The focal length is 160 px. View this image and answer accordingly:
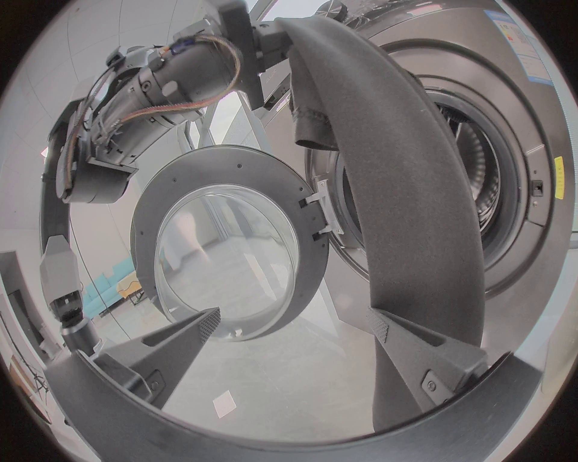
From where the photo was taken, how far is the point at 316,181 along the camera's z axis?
343 mm

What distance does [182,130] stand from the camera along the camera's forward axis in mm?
2940

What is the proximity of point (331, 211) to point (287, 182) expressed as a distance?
0.121 meters

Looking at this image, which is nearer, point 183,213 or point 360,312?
point 183,213

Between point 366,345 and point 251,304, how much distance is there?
0.414 meters

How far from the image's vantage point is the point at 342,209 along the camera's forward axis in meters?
0.320

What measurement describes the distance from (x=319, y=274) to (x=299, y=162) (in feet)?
0.871

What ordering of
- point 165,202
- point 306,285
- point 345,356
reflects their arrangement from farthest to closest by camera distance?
point 345,356 → point 306,285 → point 165,202

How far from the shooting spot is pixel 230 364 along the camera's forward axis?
1.688 feet

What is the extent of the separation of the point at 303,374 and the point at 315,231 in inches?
18.84

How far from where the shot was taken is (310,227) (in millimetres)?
328

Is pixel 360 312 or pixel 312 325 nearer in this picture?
pixel 360 312

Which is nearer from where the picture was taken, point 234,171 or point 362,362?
point 234,171

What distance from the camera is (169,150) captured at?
3081 mm

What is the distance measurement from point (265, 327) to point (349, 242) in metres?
0.255

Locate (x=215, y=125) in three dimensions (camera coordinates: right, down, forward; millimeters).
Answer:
(-1097, -1564, 1925)

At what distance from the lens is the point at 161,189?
243mm

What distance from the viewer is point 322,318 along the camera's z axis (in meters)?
0.608

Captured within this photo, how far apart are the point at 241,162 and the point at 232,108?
1.800m

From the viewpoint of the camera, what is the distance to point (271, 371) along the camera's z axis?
44.5cm

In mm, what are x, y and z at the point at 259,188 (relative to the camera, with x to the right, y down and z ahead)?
(-58, -80, 291)

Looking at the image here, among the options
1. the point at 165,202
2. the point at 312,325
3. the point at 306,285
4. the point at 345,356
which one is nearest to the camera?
the point at 165,202

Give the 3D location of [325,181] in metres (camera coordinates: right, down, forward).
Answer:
(0.077, -0.105, 0.323)
